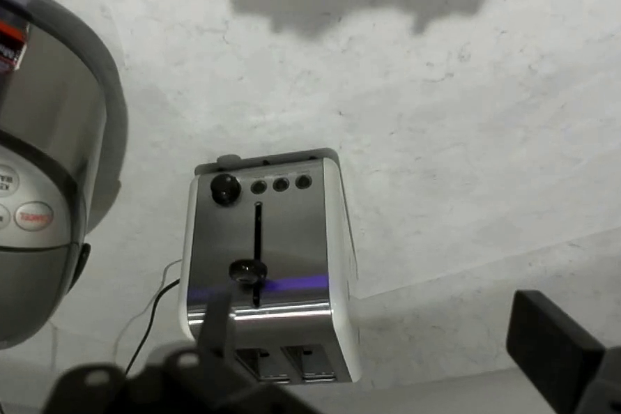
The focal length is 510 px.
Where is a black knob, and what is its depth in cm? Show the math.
Pixel: (247, 269)
Edge pixels: (229, 272), (267, 272)
Apparent size = 267 - 229 = 38 px
Physical size ≈ 3.2 cm
Depth = focal length * physical size / apparent size = 510 * 3.2 / 38 = 42.9 cm
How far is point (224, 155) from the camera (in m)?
0.528
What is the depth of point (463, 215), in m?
0.626
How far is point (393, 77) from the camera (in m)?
0.437
